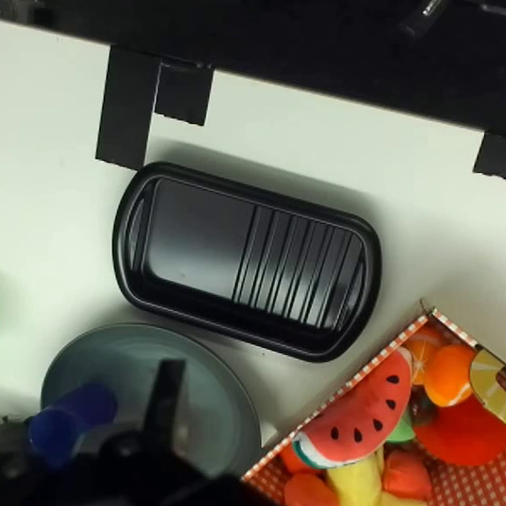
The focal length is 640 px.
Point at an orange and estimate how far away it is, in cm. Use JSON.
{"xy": [449, 376], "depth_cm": 53.4}
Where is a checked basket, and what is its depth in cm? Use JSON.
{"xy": [490, 489], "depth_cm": 58.0}
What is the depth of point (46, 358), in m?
0.746
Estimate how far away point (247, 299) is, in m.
0.658
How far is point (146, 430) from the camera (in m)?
0.124
